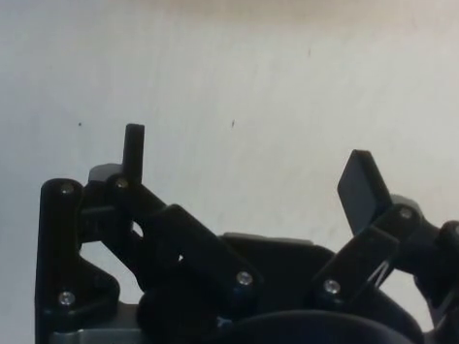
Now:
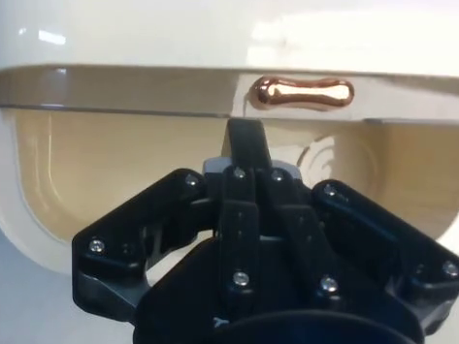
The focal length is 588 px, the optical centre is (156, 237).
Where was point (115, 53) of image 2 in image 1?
out of view
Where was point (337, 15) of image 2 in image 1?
out of view
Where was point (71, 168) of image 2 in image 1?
out of view
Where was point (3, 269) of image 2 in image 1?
out of view
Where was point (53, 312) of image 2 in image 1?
[4, 34]
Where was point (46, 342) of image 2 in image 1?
out of view
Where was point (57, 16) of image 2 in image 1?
out of view
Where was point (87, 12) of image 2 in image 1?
out of view
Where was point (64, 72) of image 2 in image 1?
out of view
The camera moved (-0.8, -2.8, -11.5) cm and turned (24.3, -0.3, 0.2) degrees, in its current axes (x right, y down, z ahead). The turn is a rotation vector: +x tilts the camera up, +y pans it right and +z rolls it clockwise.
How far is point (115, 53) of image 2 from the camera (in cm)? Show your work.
Same point in image 1: out of view, so can't triangulate
Depth by eye ≈ 25.8 cm
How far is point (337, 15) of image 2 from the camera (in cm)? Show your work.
Same point in image 1: out of view, so can't triangulate
Depth by eye ≈ 25.9 cm
